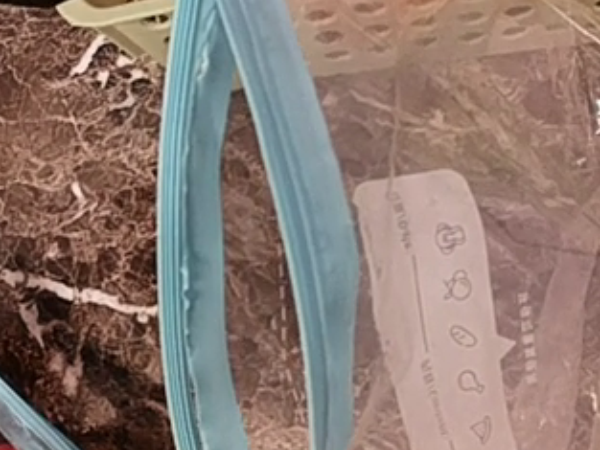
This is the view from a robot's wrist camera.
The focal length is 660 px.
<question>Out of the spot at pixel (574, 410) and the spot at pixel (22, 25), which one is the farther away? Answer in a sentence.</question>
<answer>Of the two, the spot at pixel (574, 410) and the spot at pixel (22, 25), the farther is the spot at pixel (22, 25).</answer>
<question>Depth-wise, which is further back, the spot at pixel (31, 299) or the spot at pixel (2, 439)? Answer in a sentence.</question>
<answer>Of the spot at pixel (31, 299) and the spot at pixel (2, 439), the camera is farther from the spot at pixel (31, 299).</answer>
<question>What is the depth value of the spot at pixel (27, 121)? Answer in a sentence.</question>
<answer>The camera's distance to the spot at pixel (27, 121) comes out to 26.6 centimeters.</answer>
